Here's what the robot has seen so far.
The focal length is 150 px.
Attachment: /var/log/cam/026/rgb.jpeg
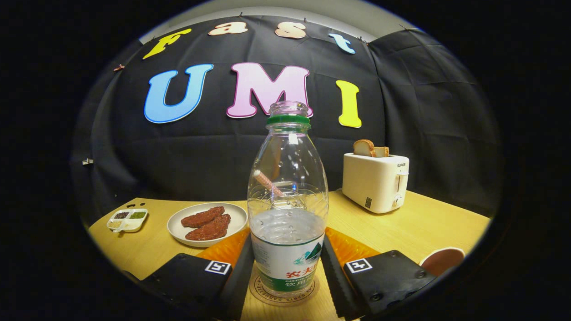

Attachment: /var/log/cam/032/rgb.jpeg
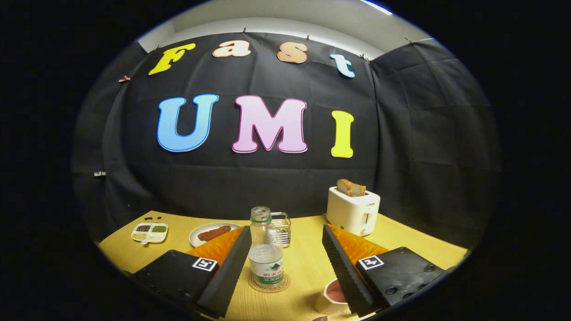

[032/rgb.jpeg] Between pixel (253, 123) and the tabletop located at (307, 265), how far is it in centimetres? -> around 63.0 cm
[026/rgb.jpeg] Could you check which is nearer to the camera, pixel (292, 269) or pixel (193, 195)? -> pixel (292, 269)
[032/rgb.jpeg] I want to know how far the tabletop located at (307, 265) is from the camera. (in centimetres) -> around 28.3 cm
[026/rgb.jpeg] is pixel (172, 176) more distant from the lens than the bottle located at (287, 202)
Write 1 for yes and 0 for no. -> 1
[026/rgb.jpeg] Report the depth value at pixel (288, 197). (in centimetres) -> around 9.2 cm
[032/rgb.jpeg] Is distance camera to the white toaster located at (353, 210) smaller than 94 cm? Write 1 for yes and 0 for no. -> 1
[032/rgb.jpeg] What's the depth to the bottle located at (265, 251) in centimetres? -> around 17.9 cm
